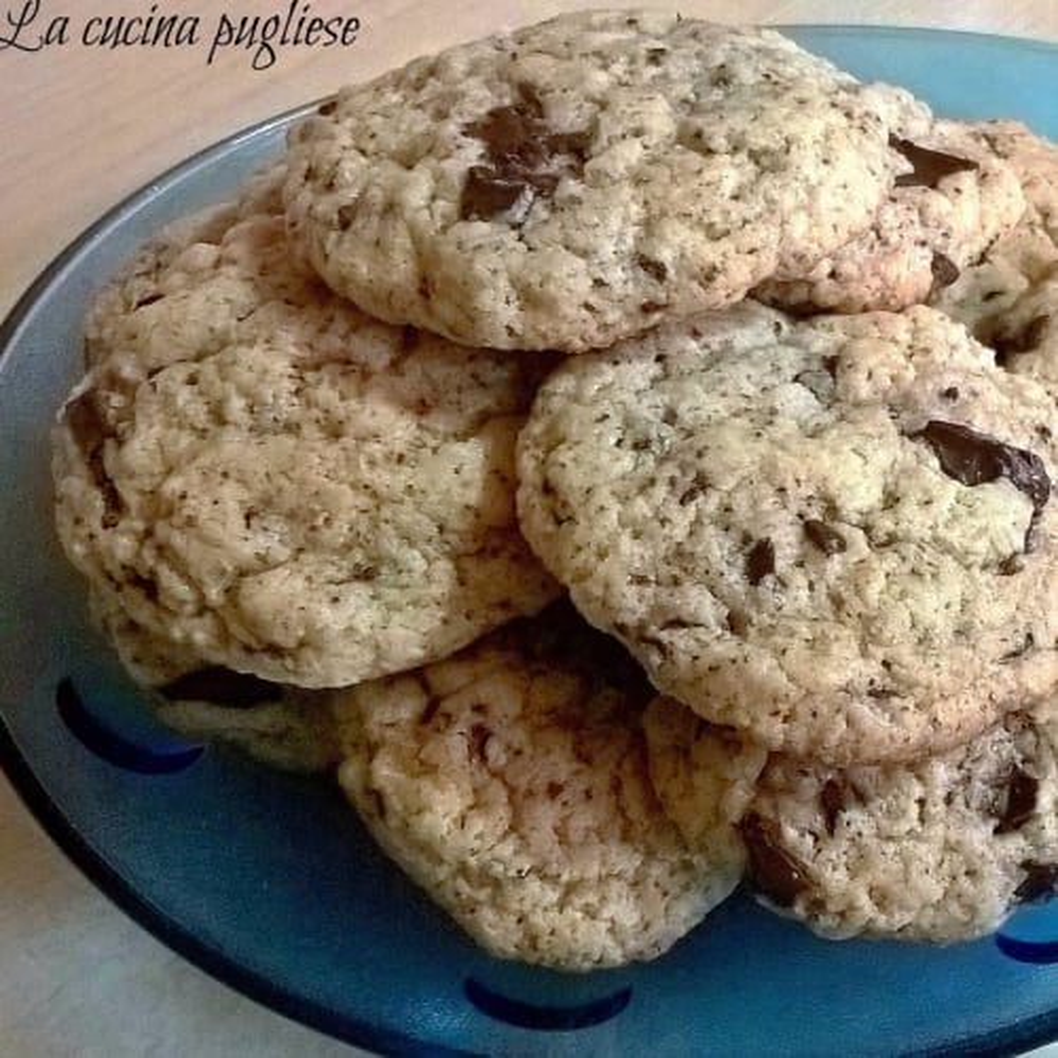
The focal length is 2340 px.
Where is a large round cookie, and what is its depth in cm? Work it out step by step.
Pixel: (585, 176)
Opposite edges: (293, 214), (915, 113)
Size in the image = √((915 − 293)² + (214 − 113)²) = 630 px
Physical size ≈ 8.3 cm
Depth = focal length × physical size ÷ size in the image = 2340 × 8.3 ÷ 630 = 30.8 cm
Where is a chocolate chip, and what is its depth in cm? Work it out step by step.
Pixel: (987, 462)
Opposite edges: (925, 428), (1048, 496)
Size in the image = √((1048 − 925)² + (496 − 428)²) = 141 px
Physical size ≈ 1.8 cm
Depth = focal length × physical size ÷ size in the image = 2340 × 1.8 ÷ 141 = 29.9 cm
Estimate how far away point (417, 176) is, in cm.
31.2
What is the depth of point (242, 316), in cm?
32.4
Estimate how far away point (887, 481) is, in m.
0.30
